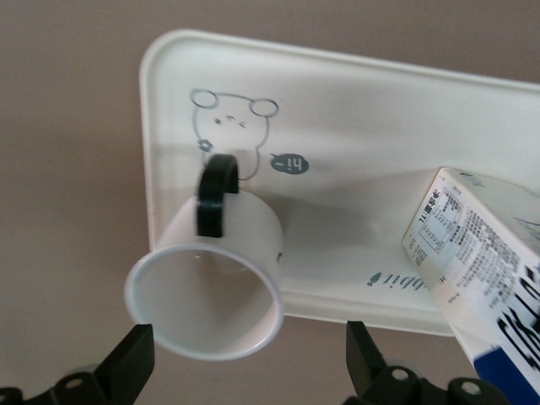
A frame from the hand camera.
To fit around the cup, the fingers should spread 3.4 inches.
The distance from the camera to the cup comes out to 10.5 inches.
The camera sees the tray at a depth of 9.1 inches.
